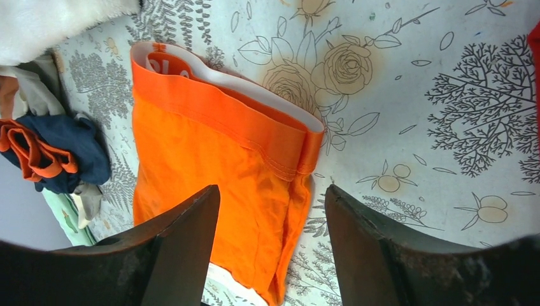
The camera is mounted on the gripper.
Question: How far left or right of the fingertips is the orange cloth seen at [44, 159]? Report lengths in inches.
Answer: Left 12 inches.

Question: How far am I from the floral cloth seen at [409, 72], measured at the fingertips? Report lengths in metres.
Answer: Approx. 0.09 metres.

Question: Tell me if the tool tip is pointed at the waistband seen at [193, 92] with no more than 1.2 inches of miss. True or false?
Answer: False.

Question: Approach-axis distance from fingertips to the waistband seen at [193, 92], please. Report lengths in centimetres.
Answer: Approx. 6 centimetres.

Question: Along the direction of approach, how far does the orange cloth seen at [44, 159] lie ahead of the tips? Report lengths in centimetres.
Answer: Approx. 15 centimetres.

